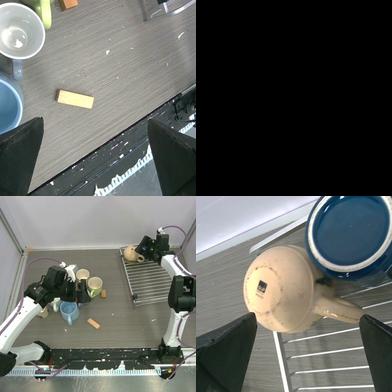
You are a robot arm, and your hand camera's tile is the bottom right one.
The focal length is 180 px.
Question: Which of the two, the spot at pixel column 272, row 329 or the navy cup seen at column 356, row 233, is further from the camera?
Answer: That would be the spot at pixel column 272, row 329.

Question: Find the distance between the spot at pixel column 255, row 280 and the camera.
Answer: I'd estimate 18.2 centimetres.

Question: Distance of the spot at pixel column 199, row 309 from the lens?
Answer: Close to 48.9 centimetres.

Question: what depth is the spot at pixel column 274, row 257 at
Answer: About 17.4 centimetres.

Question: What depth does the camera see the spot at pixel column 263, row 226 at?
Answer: About 37.1 centimetres.

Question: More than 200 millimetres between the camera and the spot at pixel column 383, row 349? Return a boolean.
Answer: False

